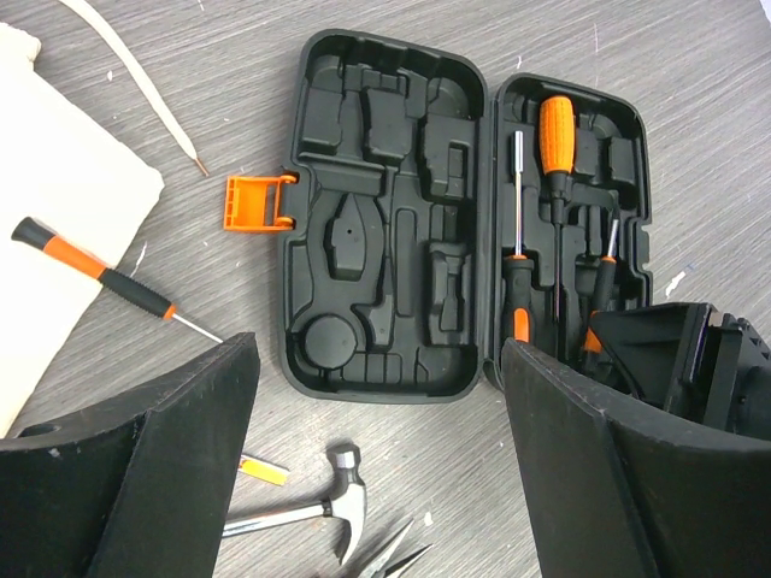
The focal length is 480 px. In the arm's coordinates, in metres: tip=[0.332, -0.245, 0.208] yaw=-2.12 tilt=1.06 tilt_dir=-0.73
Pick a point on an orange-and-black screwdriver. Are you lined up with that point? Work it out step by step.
Orange-and-black screwdriver: pixel (28, 231)
Going straight down, the gripper lands at: (301, 352)
Error right in the image ≈ -0.157 m
Error up in the image ≈ 0.065 m
Image right, in the arm's axes = (cos(yaw), sin(yaw)) = (cos(-2.12), sin(-2.12)) = (-0.522, -0.853)
Image up, in the arm's axes = (-sin(yaw), cos(yaw)) = (0.853, -0.522)
Move = error right × image right + error up × image up = -0.157 × (-0.522, -0.853) + 0.065 × (0.853, -0.522) = (0.137, 0.100) m
New position = tip + move = (0.332, -0.245) + (0.137, 0.100) = (0.469, -0.145) m
Distance to move = √(0.137² + 0.100²) = 0.170 m
Lined up (within 0.02 m)? 0.170 ≥ 0.02, so no
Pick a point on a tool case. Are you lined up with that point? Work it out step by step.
Tool case: pixel (394, 207)
Going straight down, the gripper lands at: (301, 352)
Error right in the image ≈ 0.066 m
Error up in the image ≈ 0.107 m
Image right, in the arm's axes = (cos(yaw), sin(yaw)) = (cos(-2.12), sin(-2.12)) = (-0.522, -0.853)
Image up, in the arm's axes = (-sin(yaw), cos(yaw)) = (0.853, -0.522)
Move = error right × image right + error up × image up = 0.066 × (-0.522, -0.853) + 0.107 × (0.853, -0.522) = (0.057, -0.112) m
New position = tip + move = (0.332, -0.245) + (0.057, -0.112) = (0.389, -0.357) m
Distance to move = √(0.057² + (-0.112)²) = 0.126 m
Lined up (within 0.02 m)? 0.126 ≥ 0.02, so no
